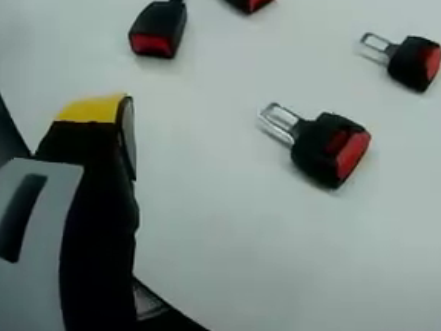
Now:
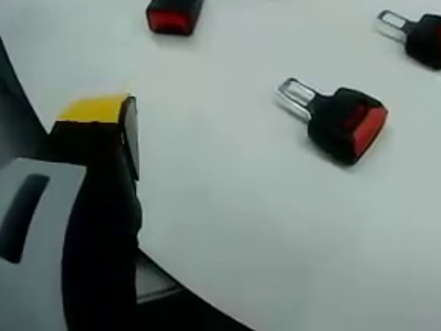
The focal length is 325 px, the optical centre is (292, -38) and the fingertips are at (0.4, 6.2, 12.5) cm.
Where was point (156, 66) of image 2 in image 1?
[139, 88]
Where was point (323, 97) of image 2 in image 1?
[306, 122]
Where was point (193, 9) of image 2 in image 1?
[175, 32]
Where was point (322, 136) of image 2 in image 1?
[305, 161]
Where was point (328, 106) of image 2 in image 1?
[311, 131]
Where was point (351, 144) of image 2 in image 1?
[334, 169]
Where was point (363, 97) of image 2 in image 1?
[346, 122]
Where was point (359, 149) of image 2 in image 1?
[342, 173]
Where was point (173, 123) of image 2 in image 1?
[157, 145]
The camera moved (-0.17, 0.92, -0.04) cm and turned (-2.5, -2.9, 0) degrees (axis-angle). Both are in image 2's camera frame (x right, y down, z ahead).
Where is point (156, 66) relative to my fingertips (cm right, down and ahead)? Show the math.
In image 1: (139, 88)
Lens distortion: too large to triangulate
Depth by eye ≈ 28.4 cm
Right of the camera ≈ -13.2 cm
Down from the camera ≈ 10.1 cm
Offset = (right, down, depth) - fingertips = (-13.2, 10.1, 28.4) - (0.4, 6.2, 12.5) = (-13.6, 3.9, 15.9) cm
If I closed now, would that point be between the fingertips? no
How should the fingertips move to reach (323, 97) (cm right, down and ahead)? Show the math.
In image 1: (306, 122)
Lens distortion: too large to triangulate
Depth by eye ≈ 24.3 cm
Right of the camera ≈ 2.5 cm
Down from the camera ≈ 10.8 cm
Offset = (right, down, depth) - fingertips = (2.5, 10.8, 24.3) - (0.4, 6.2, 12.5) = (2.1, 4.6, 11.8) cm
If I closed now, would that point be between the fingertips? no
